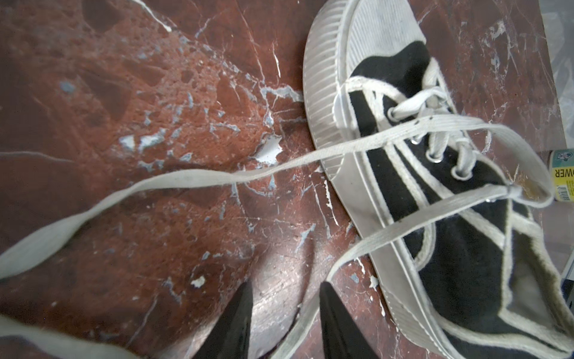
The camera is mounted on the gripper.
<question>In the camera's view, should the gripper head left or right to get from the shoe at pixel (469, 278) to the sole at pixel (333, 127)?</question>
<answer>left</answer>
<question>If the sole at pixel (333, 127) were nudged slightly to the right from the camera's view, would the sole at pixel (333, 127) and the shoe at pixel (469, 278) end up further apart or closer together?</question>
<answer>closer together</answer>
